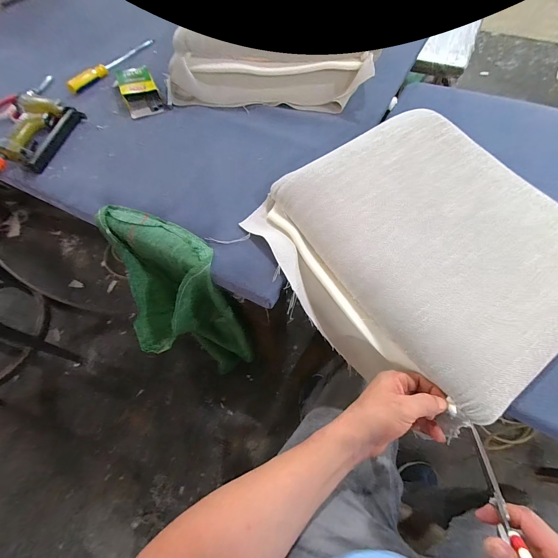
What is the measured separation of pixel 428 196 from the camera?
441 millimetres

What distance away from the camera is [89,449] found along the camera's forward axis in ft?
3.336

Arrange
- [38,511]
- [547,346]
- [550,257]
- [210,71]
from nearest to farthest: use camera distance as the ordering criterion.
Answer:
1. [547,346]
2. [550,257]
3. [210,71]
4. [38,511]

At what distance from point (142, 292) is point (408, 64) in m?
0.869

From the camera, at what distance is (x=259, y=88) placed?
0.649 m

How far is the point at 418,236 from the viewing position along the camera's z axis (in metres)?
0.411

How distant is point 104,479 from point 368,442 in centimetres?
110.0

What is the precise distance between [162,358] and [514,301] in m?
1.199

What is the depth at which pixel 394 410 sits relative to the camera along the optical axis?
328 millimetres

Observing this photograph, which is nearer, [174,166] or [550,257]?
[550,257]

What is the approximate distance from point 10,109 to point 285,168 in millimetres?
621

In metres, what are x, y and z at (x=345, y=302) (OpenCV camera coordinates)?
(0.099, 0.035, 0.420)

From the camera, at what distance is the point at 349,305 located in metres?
0.418

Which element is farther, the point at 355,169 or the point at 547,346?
the point at 355,169

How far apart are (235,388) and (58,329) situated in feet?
2.618

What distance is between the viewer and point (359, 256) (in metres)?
0.408

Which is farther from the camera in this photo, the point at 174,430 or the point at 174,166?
the point at 174,430

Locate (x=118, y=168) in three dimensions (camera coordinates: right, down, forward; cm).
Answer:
(-30.8, -21.2, 53.7)

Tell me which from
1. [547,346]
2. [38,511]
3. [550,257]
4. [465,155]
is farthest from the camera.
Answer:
[38,511]

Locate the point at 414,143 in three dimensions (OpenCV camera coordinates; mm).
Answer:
(233, -233, 483)

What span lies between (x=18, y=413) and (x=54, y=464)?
0.259 meters

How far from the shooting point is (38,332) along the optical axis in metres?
1.007

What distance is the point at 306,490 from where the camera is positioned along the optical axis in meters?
0.306
